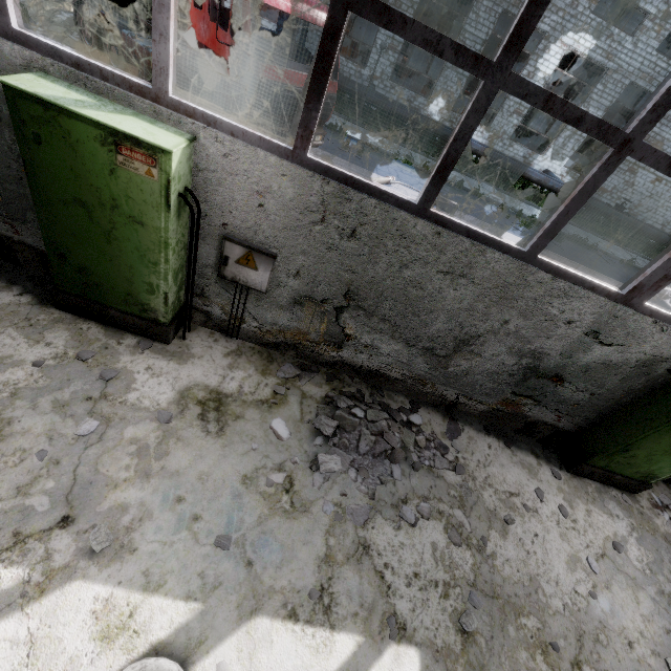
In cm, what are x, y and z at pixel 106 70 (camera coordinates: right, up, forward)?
(-200, 231, 292)

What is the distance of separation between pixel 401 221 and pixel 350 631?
3.95m

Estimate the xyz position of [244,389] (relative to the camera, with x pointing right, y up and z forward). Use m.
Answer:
(-1.19, -0.71, 4.39)

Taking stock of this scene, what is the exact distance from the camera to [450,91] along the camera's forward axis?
70.5ft

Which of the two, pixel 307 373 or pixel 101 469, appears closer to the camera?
pixel 101 469

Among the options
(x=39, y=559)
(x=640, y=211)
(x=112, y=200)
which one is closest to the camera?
(x=39, y=559)

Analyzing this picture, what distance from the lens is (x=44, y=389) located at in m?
3.54

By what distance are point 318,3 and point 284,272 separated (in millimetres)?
7581

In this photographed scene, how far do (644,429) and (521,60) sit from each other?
43505 mm

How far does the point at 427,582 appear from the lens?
3.58 metres

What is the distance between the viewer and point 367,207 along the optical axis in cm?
343

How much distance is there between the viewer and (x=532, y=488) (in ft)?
16.3

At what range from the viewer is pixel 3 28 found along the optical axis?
110 inches

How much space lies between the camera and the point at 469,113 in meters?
2.84

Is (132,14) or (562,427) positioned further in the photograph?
(132,14)

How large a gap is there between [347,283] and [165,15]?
110 inches

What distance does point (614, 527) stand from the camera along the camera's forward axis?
5016mm

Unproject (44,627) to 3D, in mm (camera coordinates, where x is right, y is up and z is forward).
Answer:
(-2126, -2133, 2451)

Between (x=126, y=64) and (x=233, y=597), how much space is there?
40.8ft

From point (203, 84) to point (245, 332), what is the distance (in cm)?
747

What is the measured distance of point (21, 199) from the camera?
3.80m

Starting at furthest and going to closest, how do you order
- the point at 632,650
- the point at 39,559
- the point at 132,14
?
the point at 132,14
the point at 632,650
the point at 39,559

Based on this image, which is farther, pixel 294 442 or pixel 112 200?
pixel 294 442
